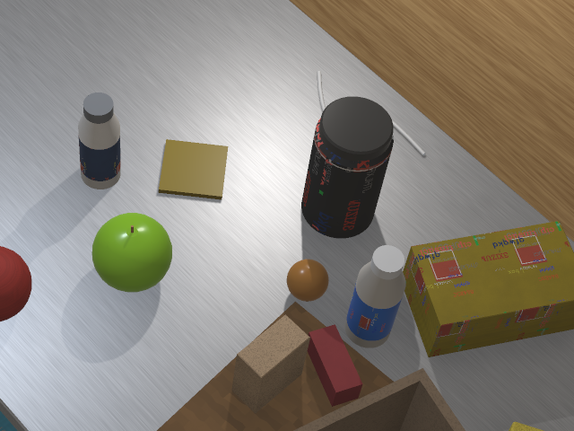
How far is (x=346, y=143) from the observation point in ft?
4.036

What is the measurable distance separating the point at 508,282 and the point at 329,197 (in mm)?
198

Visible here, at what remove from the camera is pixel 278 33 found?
150.6 cm

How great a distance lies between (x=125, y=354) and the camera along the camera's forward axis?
4.087 ft

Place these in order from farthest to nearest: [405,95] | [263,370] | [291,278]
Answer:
[405,95] > [291,278] > [263,370]

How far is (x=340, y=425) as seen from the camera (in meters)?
1.106

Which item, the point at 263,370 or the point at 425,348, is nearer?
the point at 263,370

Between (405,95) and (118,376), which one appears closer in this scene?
(118,376)

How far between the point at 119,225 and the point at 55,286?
0.328ft

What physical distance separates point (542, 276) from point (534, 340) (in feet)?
0.247

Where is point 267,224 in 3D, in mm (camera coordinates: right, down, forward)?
(-20, 10, 1349)

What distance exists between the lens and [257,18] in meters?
1.517

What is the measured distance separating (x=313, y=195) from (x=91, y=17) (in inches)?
14.99

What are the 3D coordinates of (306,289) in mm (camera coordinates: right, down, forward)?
(19, 74, 1268)

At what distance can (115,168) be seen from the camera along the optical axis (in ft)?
4.384

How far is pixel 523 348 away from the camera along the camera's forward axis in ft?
4.245

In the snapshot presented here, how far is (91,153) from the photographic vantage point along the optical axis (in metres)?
1.304
